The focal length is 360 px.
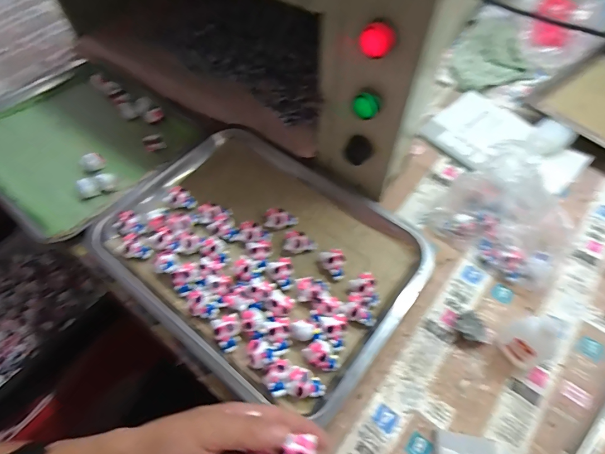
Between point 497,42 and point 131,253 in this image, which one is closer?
point 131,253

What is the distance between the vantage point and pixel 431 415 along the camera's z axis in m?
0.342

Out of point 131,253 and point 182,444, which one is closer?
point 182,444

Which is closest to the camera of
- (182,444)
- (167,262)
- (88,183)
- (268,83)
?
(182,444)

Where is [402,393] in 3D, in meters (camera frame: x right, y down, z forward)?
(0.097, 0.161, 0.351)

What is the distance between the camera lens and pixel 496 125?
0.528 meters

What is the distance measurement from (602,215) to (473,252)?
0.185 m

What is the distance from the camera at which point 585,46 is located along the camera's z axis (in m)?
0.612

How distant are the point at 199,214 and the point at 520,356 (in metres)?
0.379

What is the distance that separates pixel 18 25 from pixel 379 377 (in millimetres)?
981

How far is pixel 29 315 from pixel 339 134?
0.580 m

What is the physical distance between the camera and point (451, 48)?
61.6 centimetres

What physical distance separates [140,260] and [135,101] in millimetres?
279

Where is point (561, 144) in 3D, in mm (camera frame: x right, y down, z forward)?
(357, -113, 499)

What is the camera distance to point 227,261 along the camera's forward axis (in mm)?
418

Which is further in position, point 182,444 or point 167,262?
point 167,262

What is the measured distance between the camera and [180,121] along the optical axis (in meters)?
0.534

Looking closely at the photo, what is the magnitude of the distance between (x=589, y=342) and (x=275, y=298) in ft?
1.084

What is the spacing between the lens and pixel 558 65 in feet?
1.977

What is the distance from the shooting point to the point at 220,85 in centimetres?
61.4

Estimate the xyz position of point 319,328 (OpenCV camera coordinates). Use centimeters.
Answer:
(1.7, 10.2, 36.4)

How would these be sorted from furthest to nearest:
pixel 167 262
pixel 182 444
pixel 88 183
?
pixel 88 183
pixel 167 262
pixel 182 444

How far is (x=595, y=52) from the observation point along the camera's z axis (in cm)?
60.7
